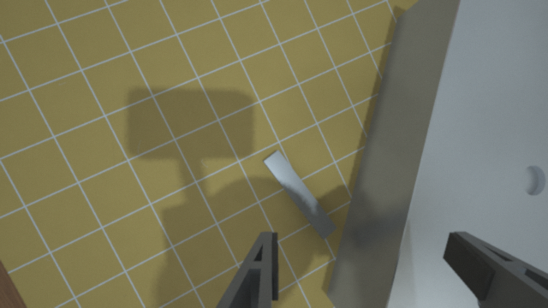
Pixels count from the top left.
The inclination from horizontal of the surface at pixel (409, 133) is 90°.
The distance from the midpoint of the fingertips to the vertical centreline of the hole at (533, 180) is 4.4 inches.
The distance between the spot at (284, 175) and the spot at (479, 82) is 4.6 inches.
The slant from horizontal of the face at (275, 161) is 0°.
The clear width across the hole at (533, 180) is 0.6 inches.
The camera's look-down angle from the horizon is 80°.
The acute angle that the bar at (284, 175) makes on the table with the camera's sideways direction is 52°.
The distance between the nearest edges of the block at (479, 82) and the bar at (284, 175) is 0.3 inches.
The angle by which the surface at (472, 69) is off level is 0°.
